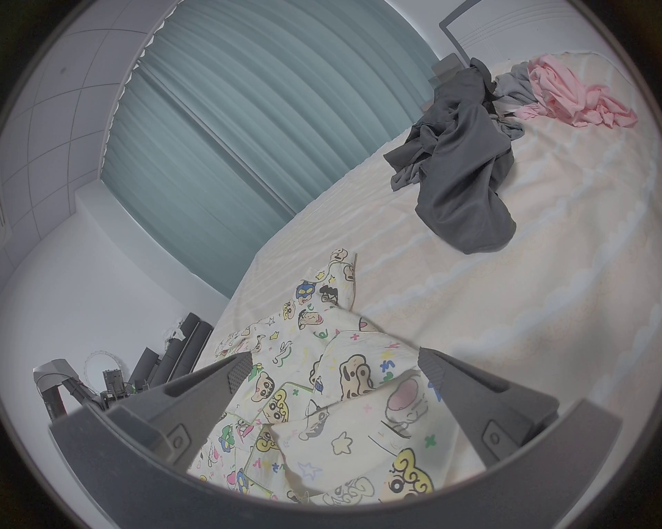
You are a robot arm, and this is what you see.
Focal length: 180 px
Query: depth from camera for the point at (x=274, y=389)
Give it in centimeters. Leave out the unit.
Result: 21.1
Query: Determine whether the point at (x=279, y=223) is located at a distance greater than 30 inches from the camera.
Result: yep
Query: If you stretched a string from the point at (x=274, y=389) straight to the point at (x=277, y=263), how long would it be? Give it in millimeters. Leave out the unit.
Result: 493
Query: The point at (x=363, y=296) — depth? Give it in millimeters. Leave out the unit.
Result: 229
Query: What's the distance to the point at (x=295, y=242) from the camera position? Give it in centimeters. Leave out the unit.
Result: 68.5
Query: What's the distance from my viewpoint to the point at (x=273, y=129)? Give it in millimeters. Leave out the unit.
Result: 1086
